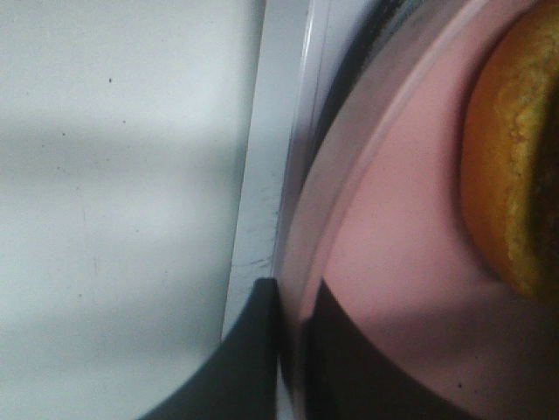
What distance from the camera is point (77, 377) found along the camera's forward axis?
0.581 ft

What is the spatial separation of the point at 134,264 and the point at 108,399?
6.1cm

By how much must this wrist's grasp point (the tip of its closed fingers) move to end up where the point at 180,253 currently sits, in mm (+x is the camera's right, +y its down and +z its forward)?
(-43, -6, 67)

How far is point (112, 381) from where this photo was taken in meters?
0.19

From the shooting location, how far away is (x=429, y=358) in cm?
14.6

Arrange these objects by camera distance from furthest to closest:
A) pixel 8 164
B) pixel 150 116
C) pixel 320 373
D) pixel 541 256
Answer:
pixel 150 116, pixel 8 164, pixel 541 256, pixel 320 373

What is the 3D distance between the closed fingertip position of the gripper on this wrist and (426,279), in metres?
0.05

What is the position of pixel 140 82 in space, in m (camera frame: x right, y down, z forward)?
(-0.052, -0.041, 0.162)

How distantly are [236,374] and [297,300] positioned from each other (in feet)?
0.08

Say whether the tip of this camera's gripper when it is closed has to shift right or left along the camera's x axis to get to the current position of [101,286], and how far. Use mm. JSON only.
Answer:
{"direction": "left", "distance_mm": 70}

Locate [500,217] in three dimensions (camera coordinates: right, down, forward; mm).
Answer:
(60, 6, 120)

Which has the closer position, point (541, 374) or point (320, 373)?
point (320, 373)

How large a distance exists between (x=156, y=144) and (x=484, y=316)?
0.13 meters

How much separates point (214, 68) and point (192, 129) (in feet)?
0.09

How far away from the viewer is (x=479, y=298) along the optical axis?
0.487 feet

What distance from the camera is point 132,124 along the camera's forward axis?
0.16 m

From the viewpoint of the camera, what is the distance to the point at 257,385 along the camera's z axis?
69 mm

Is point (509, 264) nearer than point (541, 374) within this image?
Yes

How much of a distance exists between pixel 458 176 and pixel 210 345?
13.9 centimetres

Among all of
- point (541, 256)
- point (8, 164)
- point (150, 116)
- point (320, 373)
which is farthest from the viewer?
point (150, 116)

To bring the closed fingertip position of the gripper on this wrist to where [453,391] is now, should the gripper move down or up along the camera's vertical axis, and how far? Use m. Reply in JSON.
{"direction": "down", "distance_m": 0.037}

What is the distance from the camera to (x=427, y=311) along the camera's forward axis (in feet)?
0.46

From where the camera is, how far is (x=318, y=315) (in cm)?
9.3

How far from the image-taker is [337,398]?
0.217 ft

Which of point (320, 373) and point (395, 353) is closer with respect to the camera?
point (320, 373)

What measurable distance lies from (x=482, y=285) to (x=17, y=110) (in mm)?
163

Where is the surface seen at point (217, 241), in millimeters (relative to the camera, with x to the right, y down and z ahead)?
(-28, 21, 196)
